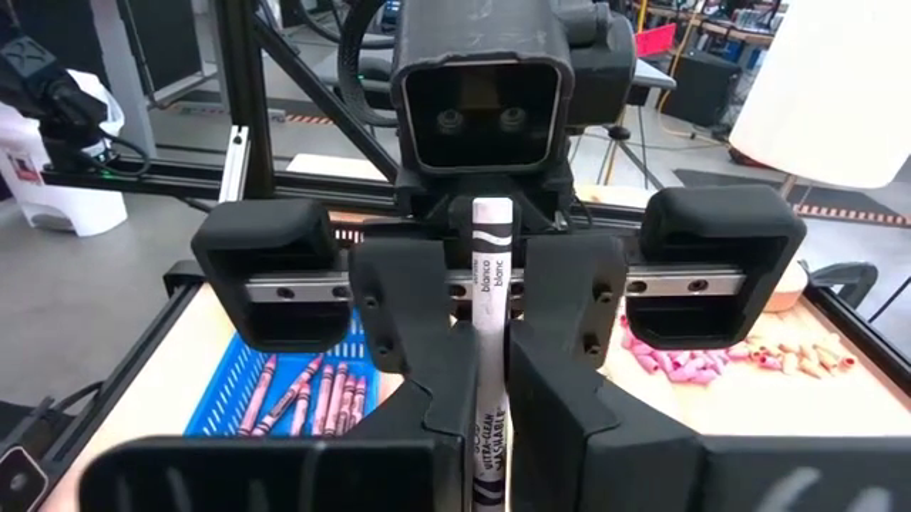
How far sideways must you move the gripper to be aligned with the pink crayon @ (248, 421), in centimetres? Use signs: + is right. -16.4
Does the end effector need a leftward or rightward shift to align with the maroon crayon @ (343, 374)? left
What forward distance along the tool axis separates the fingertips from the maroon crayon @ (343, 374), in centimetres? 23.5
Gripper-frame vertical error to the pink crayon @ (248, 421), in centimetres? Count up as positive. -17.8
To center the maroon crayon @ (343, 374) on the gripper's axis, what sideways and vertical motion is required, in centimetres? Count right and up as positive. (-10.4, -17.3)
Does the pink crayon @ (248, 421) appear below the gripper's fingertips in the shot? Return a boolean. True
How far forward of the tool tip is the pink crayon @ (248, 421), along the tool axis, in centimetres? 18.2
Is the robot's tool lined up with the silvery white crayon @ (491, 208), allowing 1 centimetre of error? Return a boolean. False
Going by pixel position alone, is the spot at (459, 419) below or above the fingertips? Below
